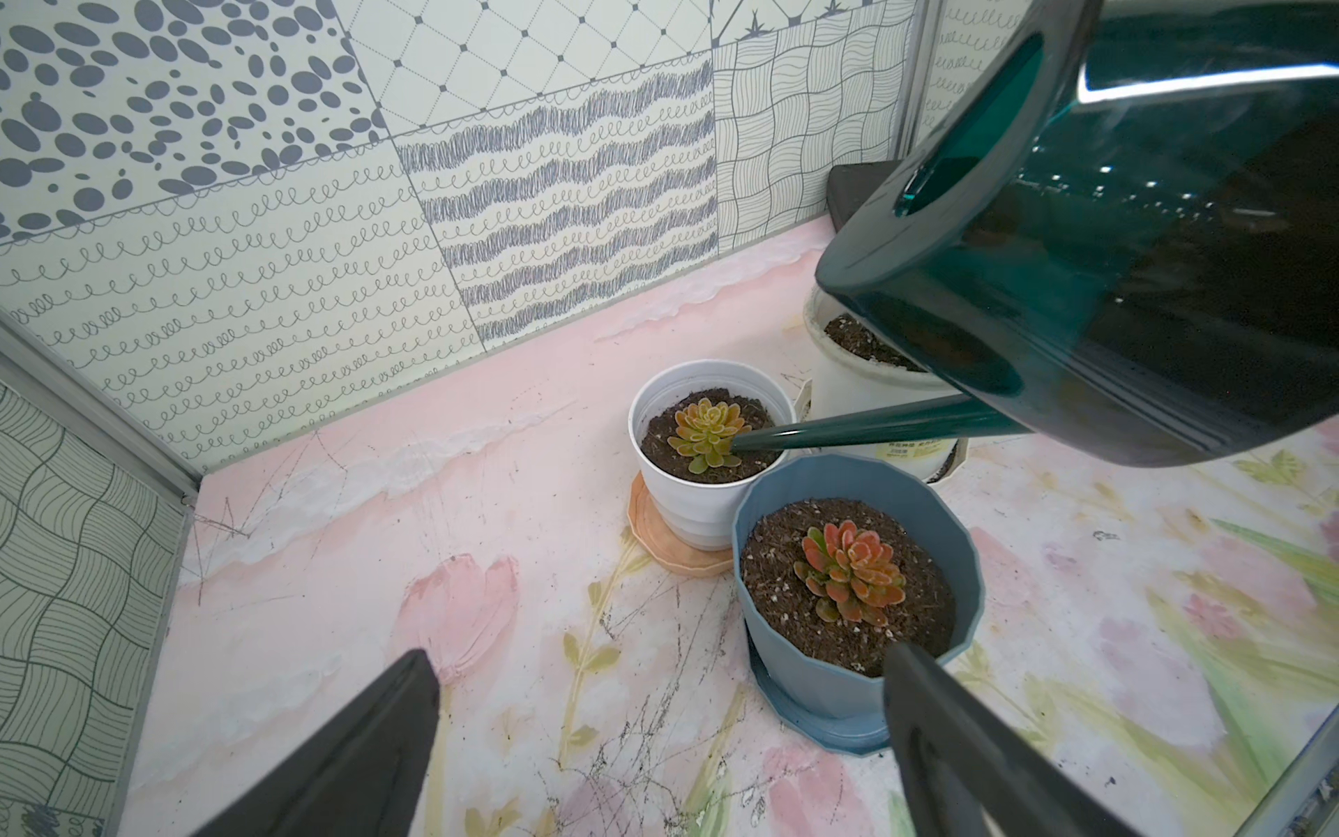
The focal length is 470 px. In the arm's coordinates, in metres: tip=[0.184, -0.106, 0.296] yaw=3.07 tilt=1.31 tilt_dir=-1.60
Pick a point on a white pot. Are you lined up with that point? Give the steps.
White pot: pixel (694, 499)
Where the gripper would land if lowered straight down: below the image
Error right in the image ≈ -0.001 m
Error up in the image ≈ 0.168 m
Image right, in the arm's axes = (cos(yaw), sin(yaw)) = (cos(3.07), sin(3.07)) = (-0.997, 0.072)
Image up, in the arm's axes = (-sin(yaw), cos(yaw)) = (-0.072, -0.997)
Move = error right * image right + error up * image up = -0.001 * (-0.997, 0.072) + 0.168 * (-0.072, -0.997) = (-0.011, -0.168) m
Goal = tip + move = (0.184, -0.106) + (-0.011, -0.168) = (0.173, -0.274) m
Length of the move = sqrt((-0.011)^2 + (-0.168)^2) = 0.168 m
Lined up (within 0.02 m)? 0.168 >= 0.02, so no
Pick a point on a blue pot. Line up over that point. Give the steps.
Blue pot: pixel (812, 667)
Where the gripper would land if lowered straight down: below the image
Error right in the image ≈ 0.055 m
Error up in the image ≈ 0.057 m
Image right, in the arm's axes = (cos(yaw), sin(yaw)) = (cos(3.07), sin(3.07)) = (-0.997, 0.072)
Image up, in the arm's axes = (-sin(yaw), cos(yaw)) = (-0.072, -0.997)
Move = error right * image right + error up * image up = 0.055 * (-0.997, 0.072) + 0.057 * (-0.072, -0.997) = (-0.059, -0.053) m
Goal = tip + move = (0.184, -0.106) + (-0.059, -0.053) = (0.125, -0.159) m
Length of the move = sqrt((-0.059)^2 + (-0.053)^2) = 0.079 m
Already lined up (within 0.02 m)? 0.079 >= 0.02, so no
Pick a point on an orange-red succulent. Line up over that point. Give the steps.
Orange-red succulent: pixel (851, 572)
Where the gripper would land if lowered straight down: below the image
Error right in the image ≈ 0.090 m
Error up in the image ≈ 0.110 m
Image right, in the arm's axes = (cos(yaw), sin(yaw)) = (cos(3.07), sin(3.07)) = (-0.997, 0.072)
Image up, in the arm's axes = (-sin(yaw), cos(yaw)) = (-0.072, -0.997)
Move = error right * image right + error up * image up = 0.090 * (-0.997, 0.072) + 0.110 * (-0.072, -0.997) = (-0.098, -0.103) m
Goal = tip + move = (0.184, -0.106) + (-0.098, -0.103) = (0.086, -0.209) m
Length of the move = sqrt((-0.098)^2 + (-0.103)^2) = 0.142 m
Already lined up (within 0.02 m)? 0.142 >= 0.02, so no
